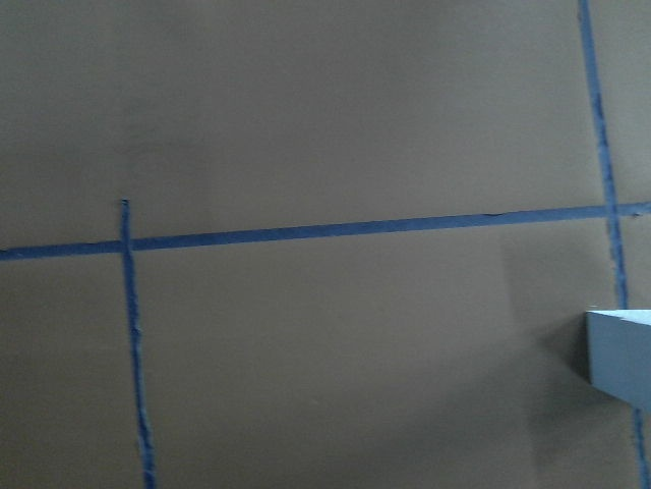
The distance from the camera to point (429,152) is 15.4 in.
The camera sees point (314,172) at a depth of 15.4 in.
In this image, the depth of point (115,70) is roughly 15.5 in.
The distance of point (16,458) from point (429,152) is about 16.6 in.
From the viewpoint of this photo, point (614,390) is 14.8 in away.
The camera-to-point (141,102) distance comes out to 15.5 in.
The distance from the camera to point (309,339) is 15.2 in.
